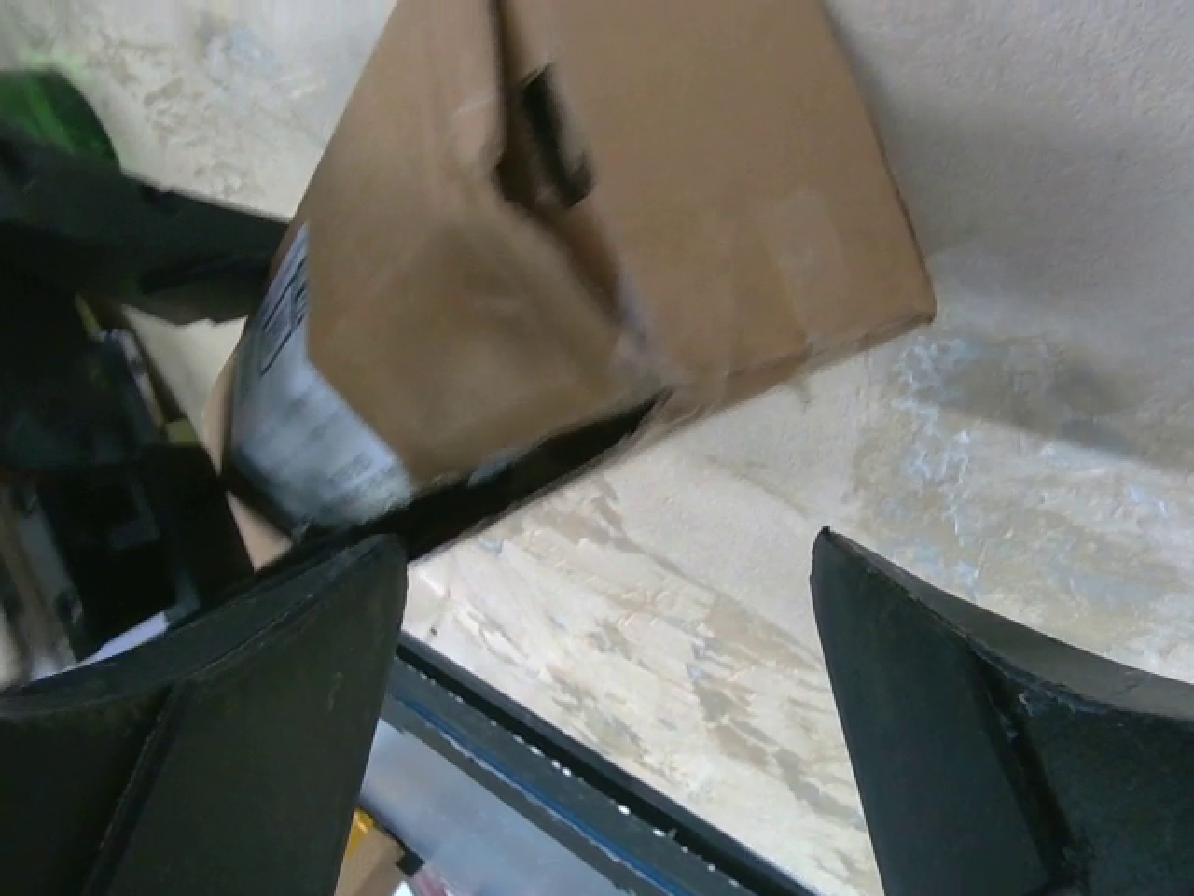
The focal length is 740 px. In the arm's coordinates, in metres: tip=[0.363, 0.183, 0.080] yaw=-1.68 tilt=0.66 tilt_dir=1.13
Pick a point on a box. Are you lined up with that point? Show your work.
Box: pixel (583, 210)
Where the gripper would land if lowered vertically: (767, 389)
Offset right in the picture ~ 0.008 m (measured parallel to the ground, though from here the point appears left of the landing spot)
Offset up in the picture ~ 0.075 m
Picture right, in the arm's axes = (cos(yaw), sin(yaw)) = (cos(-1.68), sin(-1.68)) = (-0.109, -0.994)
Picture up, in the arm's axes = (-sin(yaw), cos(yaw)) = (0.994, -0.109)
Move = offset right * picture right + offset up * picture up = 0.008 * (-0.109, -0.994) + 0.075 * (0.994, -0.109) = (0.074, -0.016) m
Goal = tip + move = (0.363, 0.183) + (0.074, -0.016) = (0.437, 0.167) m
Distance to move = sqrt(0.074**2 + (-0.016)**2) = 0.076 m
Lined up (within 0.02 m)? 0.076 >= 0.02, so no
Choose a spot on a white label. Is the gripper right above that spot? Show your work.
White label: pixel (305, 447)
Where the gripper would land if lowered vertically: (767, 389)
Offset right in the picture ~ -0.068 m
Offset up in the picture ~ 0.008 m (measured parallel to the ground, though from here the point appears below the landing spot)
Picture right, in the arm's axes = (cos(yaw), sin(yaw)) = (cos(-1.68), sin(-1.68)) = (-0.109, -0.994)
Picture up, in the arm's axes = (-sin(yaw), cos(yaw)) = (0.994, -0.109)
Move = offset right * picture right + offset up * picture up = -0.068 * (-0.109, -0.994) + 0.008 * (0.994, -0.109) = (0.015, 0.067) m
Goal = tip + move = (0.363, 0.183) + (0.015, 0.067) = (0.378, 0.250) m
Distance to move = sqrt(0.015**2 + 0.067**2) = 0.069 m
Lined up (within 0.02 m)? 0.069 >= 0.02, so no
